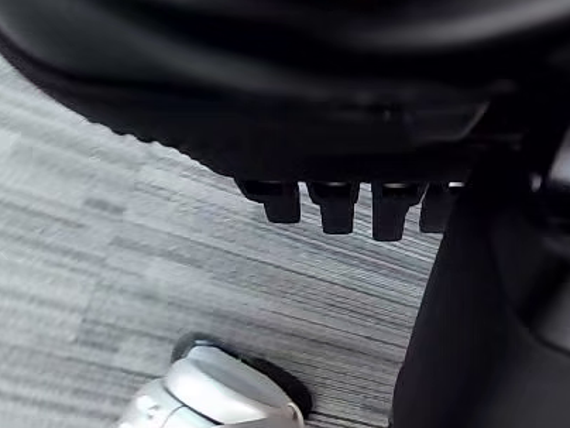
Query: How far off is the spot at (464, 167) from whoever took this picture?
Result: Approx. 0.069 meters.
Query: How far off is the spot at (43, 286) from whoever took this picture?
Result: Approx. 0.564 meters.
Query: How far off is the spot at (349, 359) from whoever took this picture?
Result: Approx. 0.552 meters.
Query: How far off is the spot at (398, 120) from whoever took this picture?
Result: Approx. 0.053 meters.
